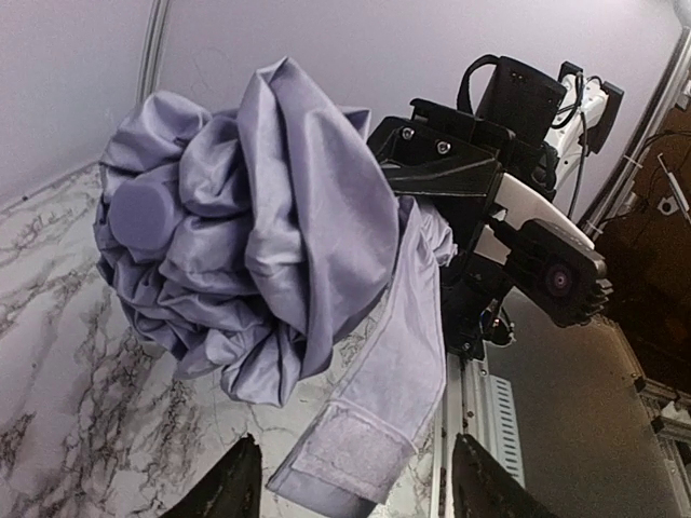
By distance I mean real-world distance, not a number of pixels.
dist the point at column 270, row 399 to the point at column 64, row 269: 0.46 m
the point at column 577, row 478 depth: 0.37 m
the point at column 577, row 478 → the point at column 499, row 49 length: 0.70 m
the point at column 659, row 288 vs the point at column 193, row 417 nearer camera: the point at column 193, row 417
